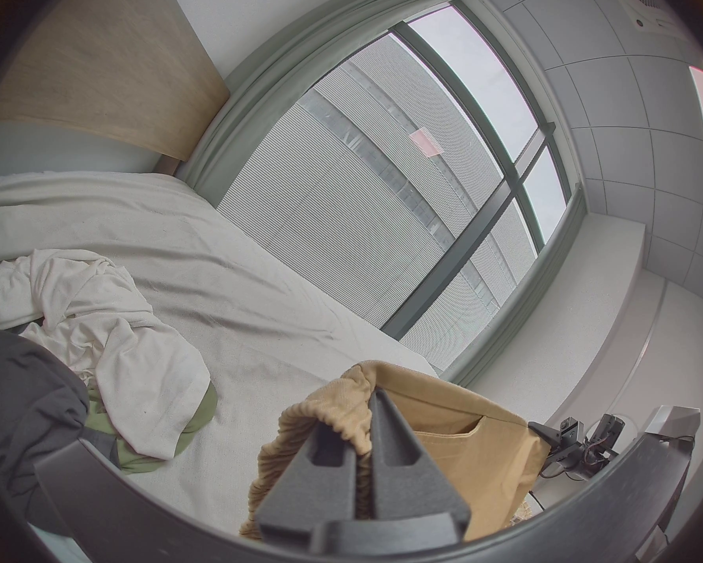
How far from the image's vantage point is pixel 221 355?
0.295 m

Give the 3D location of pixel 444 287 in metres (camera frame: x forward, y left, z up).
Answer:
(1.326, -0.641, -0.043)

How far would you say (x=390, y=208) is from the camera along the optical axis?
1.178 metres

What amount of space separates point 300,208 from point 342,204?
9.18 inches

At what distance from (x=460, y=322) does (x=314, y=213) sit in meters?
1.358

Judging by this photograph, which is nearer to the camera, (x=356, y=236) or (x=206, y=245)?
(x=206, y=245)

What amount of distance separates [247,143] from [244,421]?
1026mm

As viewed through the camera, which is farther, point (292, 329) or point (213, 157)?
point (213, 157)

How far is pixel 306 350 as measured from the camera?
1.628 feet

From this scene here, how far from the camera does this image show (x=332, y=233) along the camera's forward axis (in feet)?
3.723

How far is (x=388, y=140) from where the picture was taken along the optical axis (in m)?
1.042

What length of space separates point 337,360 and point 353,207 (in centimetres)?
85.1

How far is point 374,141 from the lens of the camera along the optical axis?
102.5 centimetres

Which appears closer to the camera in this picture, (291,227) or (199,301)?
(199,301)

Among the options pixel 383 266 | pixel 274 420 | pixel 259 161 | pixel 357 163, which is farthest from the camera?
pixel 383 266

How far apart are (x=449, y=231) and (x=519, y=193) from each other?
78.7 centimetres

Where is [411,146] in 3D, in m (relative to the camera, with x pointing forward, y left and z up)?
(1.082, -0.364, 0.828)

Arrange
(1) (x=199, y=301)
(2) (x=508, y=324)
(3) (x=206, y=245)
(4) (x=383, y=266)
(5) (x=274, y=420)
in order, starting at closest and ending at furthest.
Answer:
(5) (x=274, y=420) → (1) (x=199, y=301) → (3) (x=206, y=245) → (4) (x=383, y=266) → (2) (x=508, y=324)

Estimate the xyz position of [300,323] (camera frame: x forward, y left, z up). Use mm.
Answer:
(594, 151, -125)

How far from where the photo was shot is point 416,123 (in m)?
1.037

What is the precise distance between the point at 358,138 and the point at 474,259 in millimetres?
1133

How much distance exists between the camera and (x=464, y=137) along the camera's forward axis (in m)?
1.134

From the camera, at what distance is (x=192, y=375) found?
0.205m
